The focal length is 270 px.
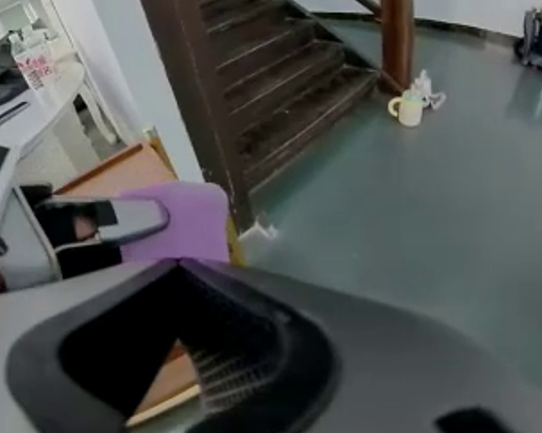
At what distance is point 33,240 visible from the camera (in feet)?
0.363

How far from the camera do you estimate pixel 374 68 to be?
155.4cm

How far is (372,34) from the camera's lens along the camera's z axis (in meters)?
2.350

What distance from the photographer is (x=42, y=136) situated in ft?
1.353

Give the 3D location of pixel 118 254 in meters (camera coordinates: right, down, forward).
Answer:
(-0.105, 0.033, 0.178)

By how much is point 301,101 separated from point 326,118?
19.5 cm

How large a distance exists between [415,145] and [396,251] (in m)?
0.606

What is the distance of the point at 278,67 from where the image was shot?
1471 millimetres

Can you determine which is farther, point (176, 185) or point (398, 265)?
point (398, 265)

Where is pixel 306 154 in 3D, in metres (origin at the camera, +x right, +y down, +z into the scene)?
(0.184, -0.296, 1.365)

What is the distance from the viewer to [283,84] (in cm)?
135.9

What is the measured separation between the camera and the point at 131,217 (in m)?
0.181

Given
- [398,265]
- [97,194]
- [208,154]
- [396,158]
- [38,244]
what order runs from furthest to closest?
[396,158], [398,265], [208,154], [97,194], [38,244]

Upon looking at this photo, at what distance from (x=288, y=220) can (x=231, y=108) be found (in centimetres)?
61.2

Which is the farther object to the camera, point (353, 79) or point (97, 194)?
point (353, 79)

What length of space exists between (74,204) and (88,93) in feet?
6.432

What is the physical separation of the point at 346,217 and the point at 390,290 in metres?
0.324

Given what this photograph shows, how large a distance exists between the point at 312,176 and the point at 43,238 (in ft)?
4.016

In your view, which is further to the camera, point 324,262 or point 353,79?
point 353,79

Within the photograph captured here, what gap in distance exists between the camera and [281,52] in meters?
1.512

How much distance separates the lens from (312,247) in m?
1.080

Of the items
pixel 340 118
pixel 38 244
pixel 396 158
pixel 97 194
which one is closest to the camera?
pixel 38 244

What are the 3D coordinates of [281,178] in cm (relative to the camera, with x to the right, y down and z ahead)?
(5.3, -17.5, 128.9)
